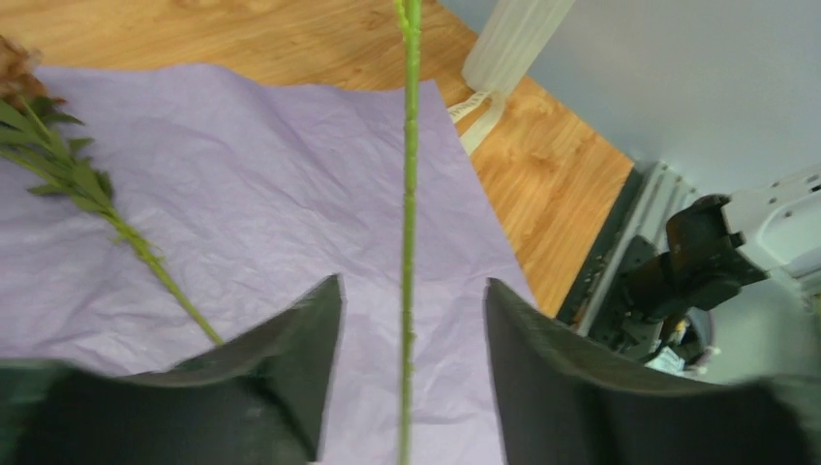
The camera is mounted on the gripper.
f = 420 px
### Give the straight-line distance between the lilac paper sheet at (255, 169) and the tool tip. (in centimeters)
29.6 cm

